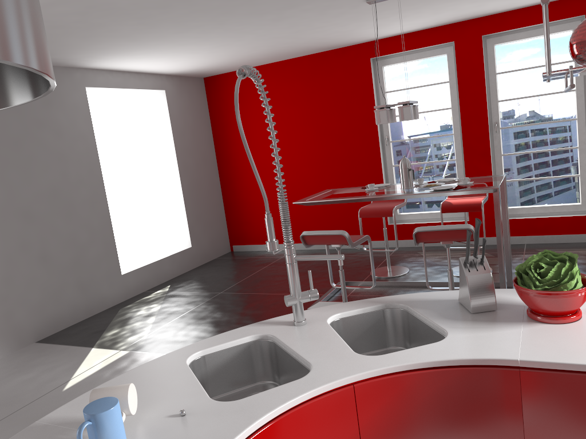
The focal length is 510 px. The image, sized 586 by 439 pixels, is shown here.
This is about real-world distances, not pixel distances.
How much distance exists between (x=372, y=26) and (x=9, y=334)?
461 cm

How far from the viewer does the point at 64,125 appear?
17.0 feet

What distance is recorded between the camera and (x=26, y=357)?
14.5 ft

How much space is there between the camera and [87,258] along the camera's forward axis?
536cm

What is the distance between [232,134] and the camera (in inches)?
289

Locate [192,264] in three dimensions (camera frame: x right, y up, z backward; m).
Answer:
(-1.37, -0.62, -6.92)

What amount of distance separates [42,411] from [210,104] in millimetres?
5007

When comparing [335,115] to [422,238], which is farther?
[335,115]

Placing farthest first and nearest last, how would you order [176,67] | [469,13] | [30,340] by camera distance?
1. [176,67]
2. [469,13]
3. [30,340]

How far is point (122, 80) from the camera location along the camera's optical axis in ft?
19.5

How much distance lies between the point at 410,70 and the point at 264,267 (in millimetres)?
3036

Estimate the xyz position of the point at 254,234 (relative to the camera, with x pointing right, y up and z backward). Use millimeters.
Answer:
(-563, -216, -7503)

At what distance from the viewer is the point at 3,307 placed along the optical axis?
4.53 metres

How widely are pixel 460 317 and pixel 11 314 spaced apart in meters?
4.26

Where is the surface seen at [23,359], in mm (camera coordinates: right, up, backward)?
(-2319, -1210, -4371)

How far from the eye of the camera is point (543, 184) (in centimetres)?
580

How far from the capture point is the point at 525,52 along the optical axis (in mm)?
5621

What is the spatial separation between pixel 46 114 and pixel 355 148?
3604mm

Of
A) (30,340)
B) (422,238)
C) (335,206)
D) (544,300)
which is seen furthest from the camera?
(335,206)

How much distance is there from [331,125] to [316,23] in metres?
1.96

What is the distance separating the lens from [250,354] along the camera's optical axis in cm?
182

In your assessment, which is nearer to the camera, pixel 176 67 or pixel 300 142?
pixel 176 67
